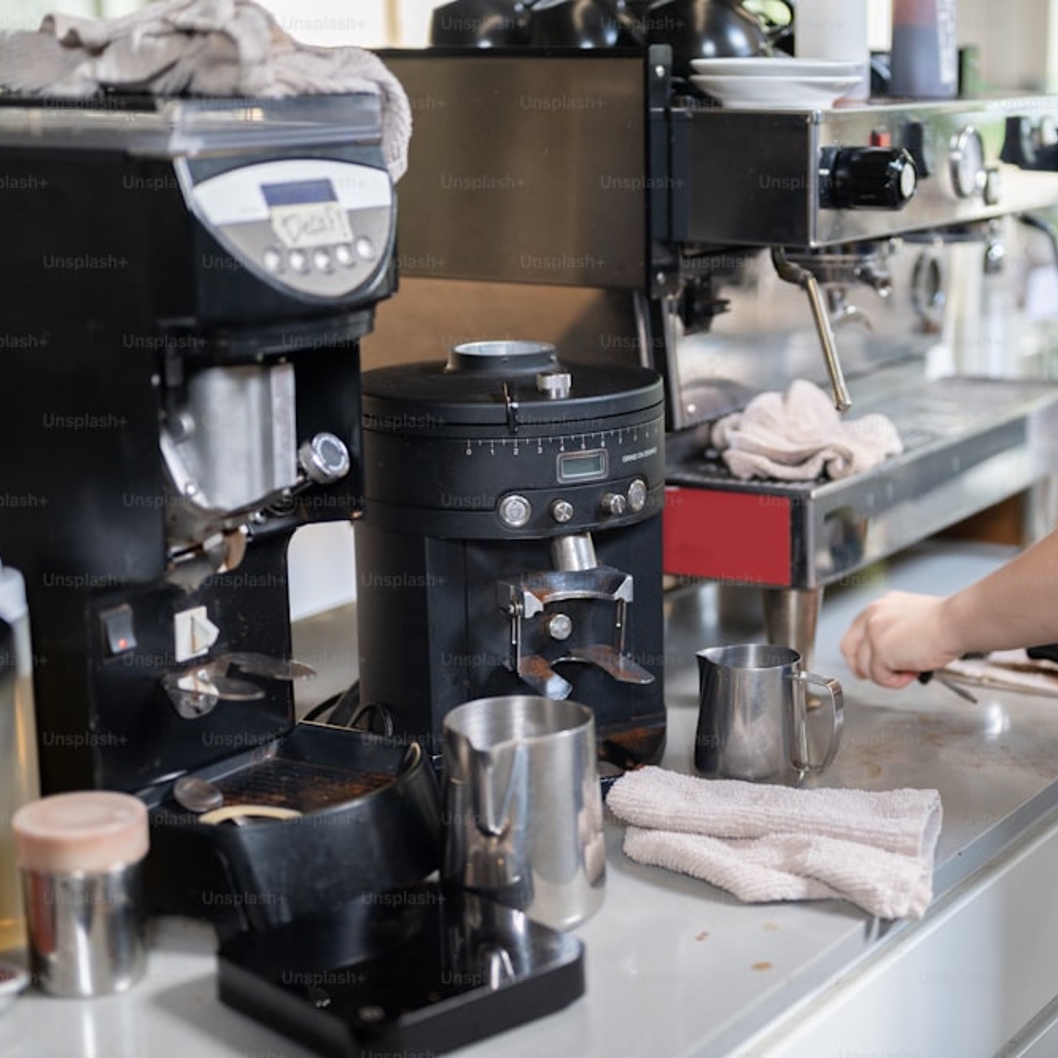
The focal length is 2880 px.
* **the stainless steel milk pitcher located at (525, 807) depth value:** 161 centimetres
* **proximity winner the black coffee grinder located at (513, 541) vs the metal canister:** the metal canister
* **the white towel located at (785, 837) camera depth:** 170 centimetres
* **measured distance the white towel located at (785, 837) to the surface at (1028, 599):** 20 centimetres
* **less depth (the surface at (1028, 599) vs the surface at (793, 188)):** the surface at (1028, 599)
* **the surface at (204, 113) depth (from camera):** 152 centimetres
